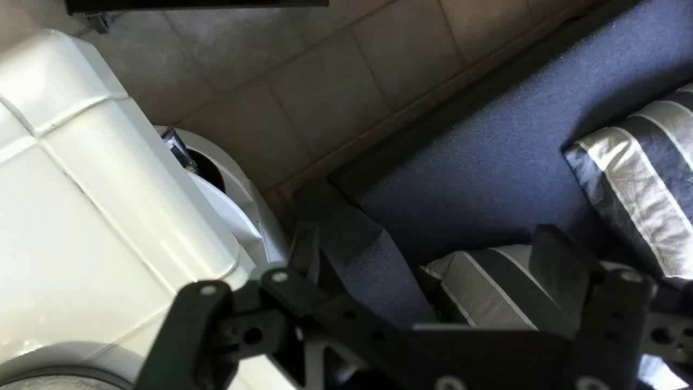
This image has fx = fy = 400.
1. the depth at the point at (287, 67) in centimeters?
112.9 cm.
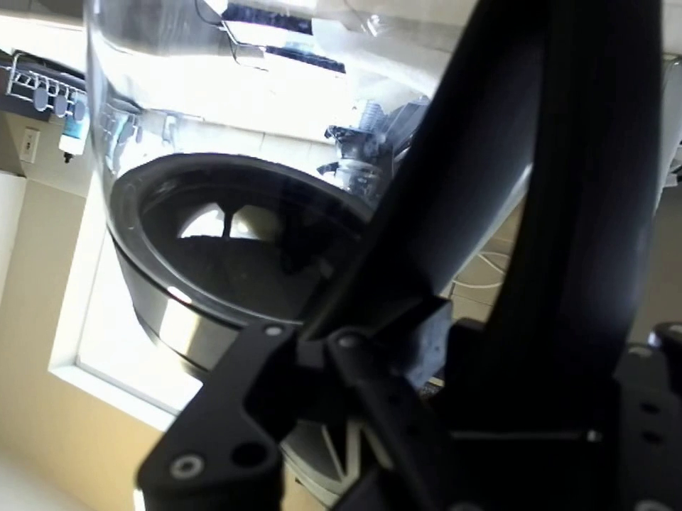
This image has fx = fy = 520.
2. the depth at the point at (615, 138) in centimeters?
9.1 cm.
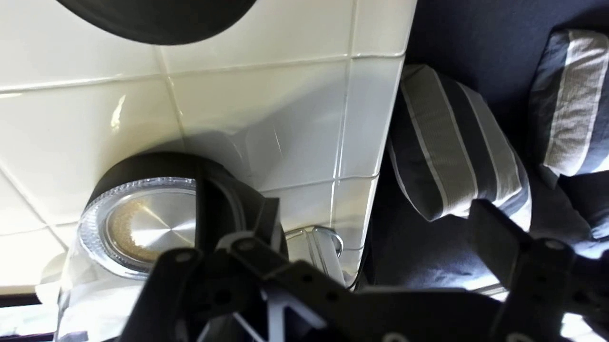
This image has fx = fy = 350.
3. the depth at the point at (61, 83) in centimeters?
26.8 cm.
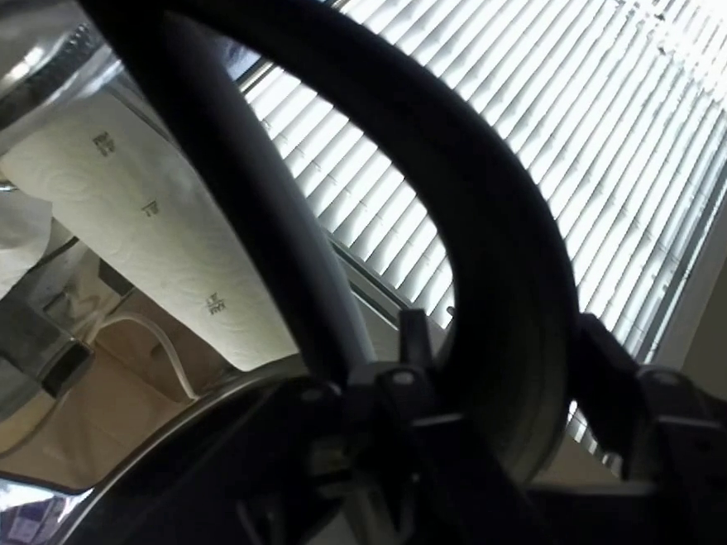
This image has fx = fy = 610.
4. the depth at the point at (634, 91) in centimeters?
178.3 cm.
